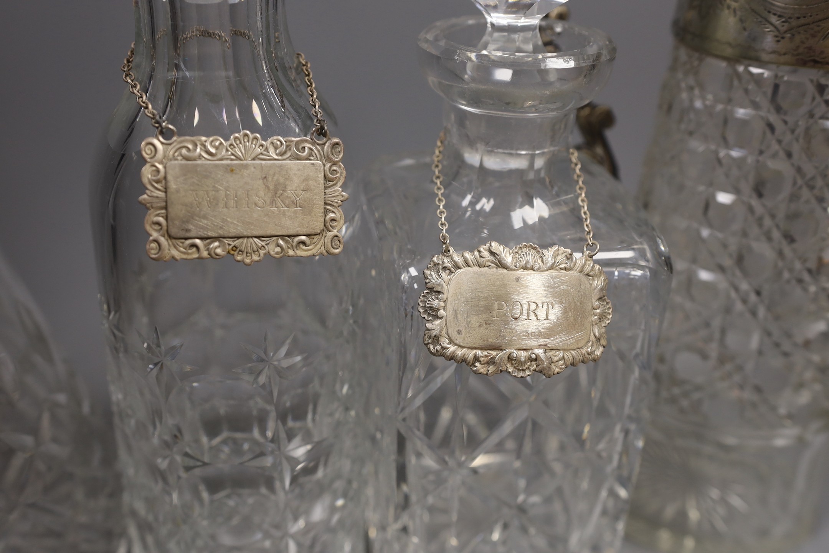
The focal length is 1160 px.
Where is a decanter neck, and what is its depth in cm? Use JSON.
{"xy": [506, 136], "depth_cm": 32.1}
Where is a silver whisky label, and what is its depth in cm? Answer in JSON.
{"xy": [242, 197], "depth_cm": 28.9}
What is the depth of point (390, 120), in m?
0.421
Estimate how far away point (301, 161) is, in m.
0.294
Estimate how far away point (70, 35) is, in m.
0.367
